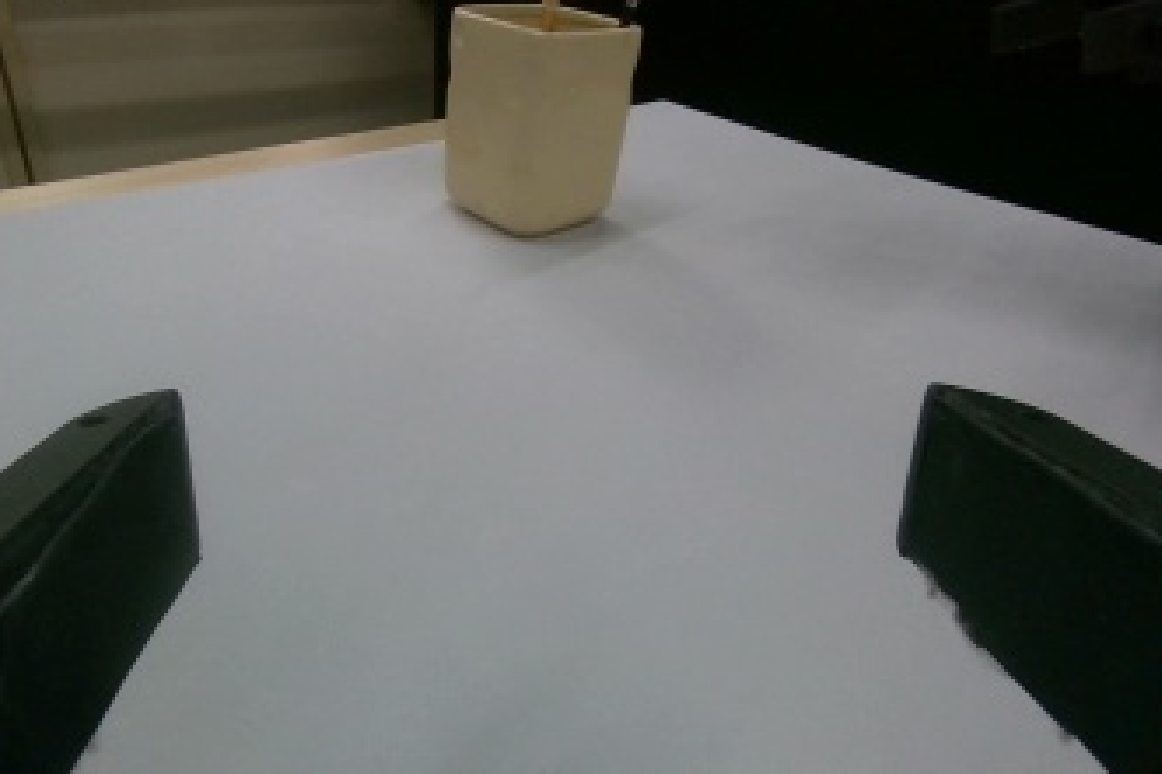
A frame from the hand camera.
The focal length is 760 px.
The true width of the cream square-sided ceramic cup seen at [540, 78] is 9.9 cm.
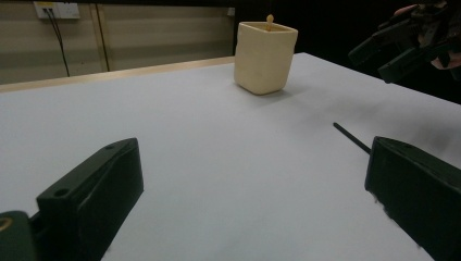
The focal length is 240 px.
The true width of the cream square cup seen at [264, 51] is 9.7 cm.
